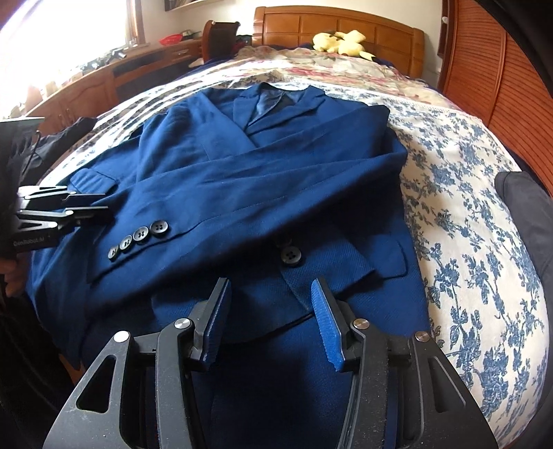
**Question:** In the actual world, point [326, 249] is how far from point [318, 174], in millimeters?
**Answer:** That's roughly 72mm.

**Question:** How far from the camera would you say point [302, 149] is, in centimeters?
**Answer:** Close to 22.7cm.

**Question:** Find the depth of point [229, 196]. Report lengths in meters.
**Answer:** Maybe 0.159m.

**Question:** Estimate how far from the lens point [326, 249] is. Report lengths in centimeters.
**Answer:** 13.5cm, roughly.

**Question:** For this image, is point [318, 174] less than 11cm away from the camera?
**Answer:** No.

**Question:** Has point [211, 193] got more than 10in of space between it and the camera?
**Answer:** No.

